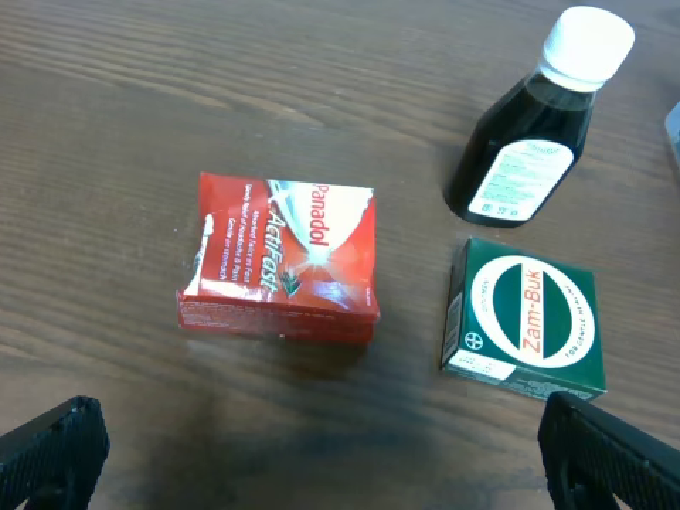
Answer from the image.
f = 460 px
Depth of the point at (380, 115) minus depth of the point at (0, 332)?
=> approx. 117 mm
is the point at (157, 148) further away than 400 mm from cam
Return a boolean.
=> false
I'd like to know which is nearer the camera: the point at (404, 240) or the point at (540, 344).
=> the point at (540, 344)
From the camera, how far is the point at (588, 394)?
=> approx. 198 mm
Does the gap between the lens and the point at (366, 312) exceed 130 mm? Return a boolean.
=> true
The point at (380, 115) and the point at (540, 344): distance?
=> approx. 180 mm
